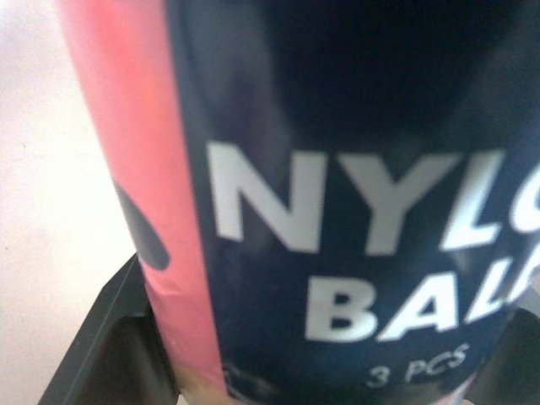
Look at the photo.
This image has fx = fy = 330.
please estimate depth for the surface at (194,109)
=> About 0.038 metres.
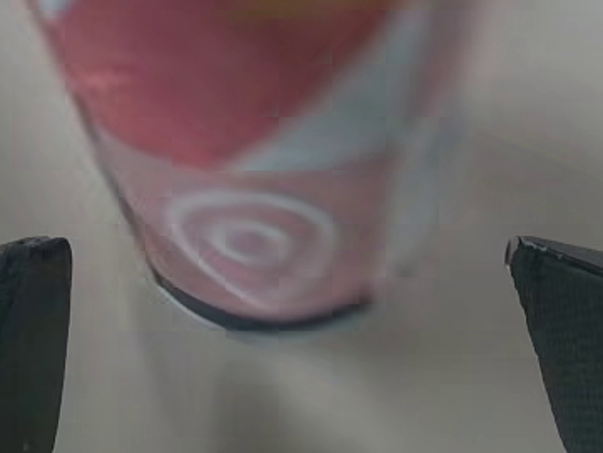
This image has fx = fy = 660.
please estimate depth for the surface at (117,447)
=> About 0.113 metres.
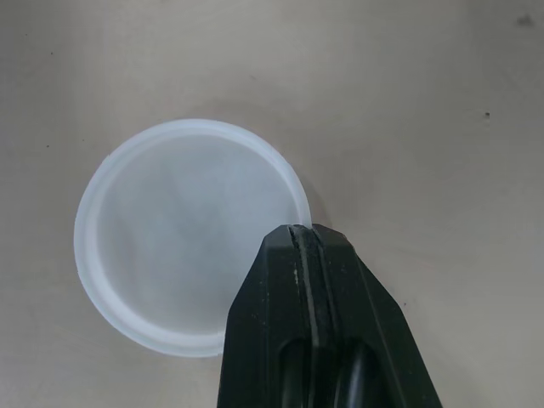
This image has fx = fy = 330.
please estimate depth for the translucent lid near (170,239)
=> About 0.105 metres.
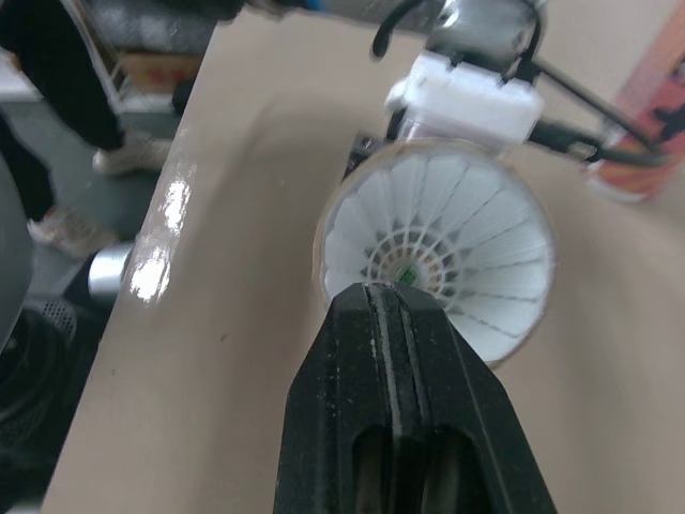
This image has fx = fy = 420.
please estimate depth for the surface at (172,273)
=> About 0.277 metres.
